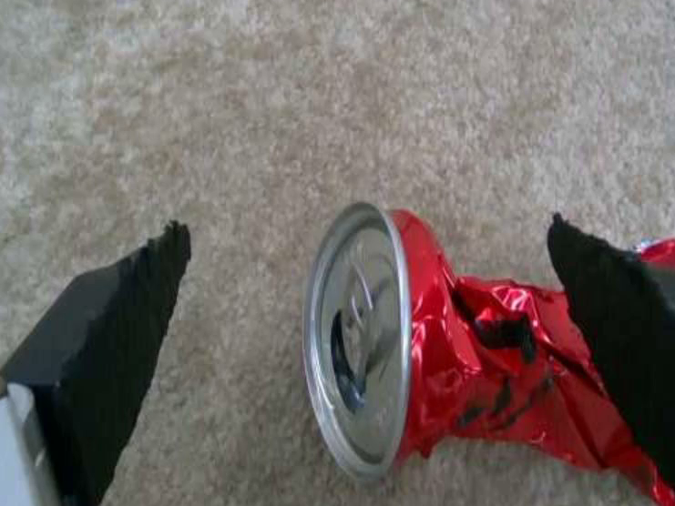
In camera coordinates, pixel (260, 1) has a depth of 0.217 metres.
Pixel (207, 12) lies at roughly 0.211 metres from the camera.
Pixel (417, 498) sits 0.134 metres from the camera.
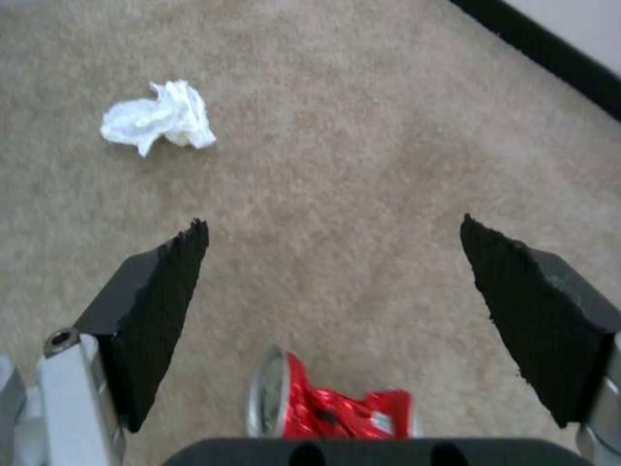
In camera coordinates, the beige carpet at (362, 129) has a depth of 0.434 metres.
Pixel (341, 37) lies at roughly 0.553 metres from the camera.
The crushed can at (329, 407) sits 0.200 metres from the camera.
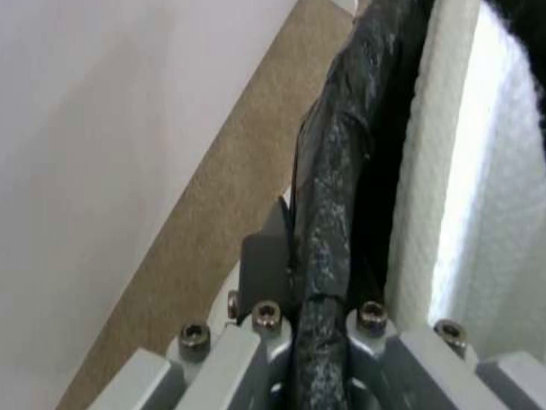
In camera coordinates, pixel (79, 230) has a depth of 0.349 metres.
Pixel (402, 289) lies at roughly 0.125 metres from the camera.
Pixel (412, 101) sits 0.137 metres from the camera.
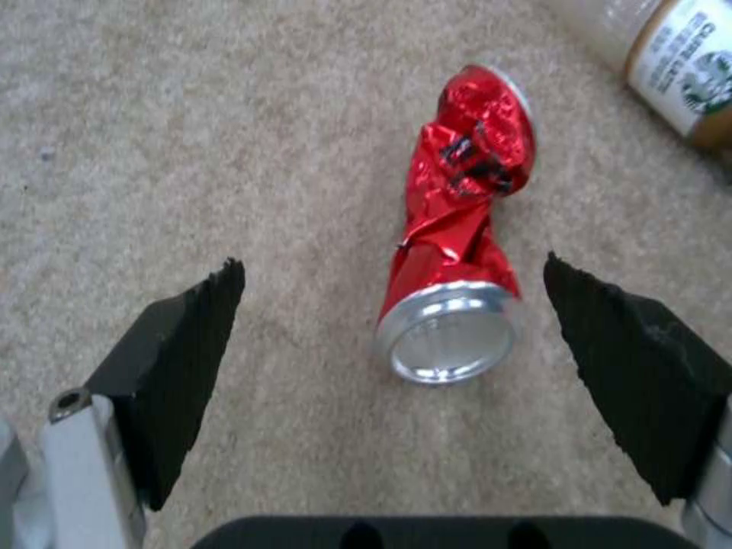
In camera coordinates, pixel (568, 180) has a depth of 0.219 metres.
The crushed red can at (457, 252) lies at roughly 0.139 metres from the camera.
Pixel (94, 345) sits 0.163 metres from the camera.
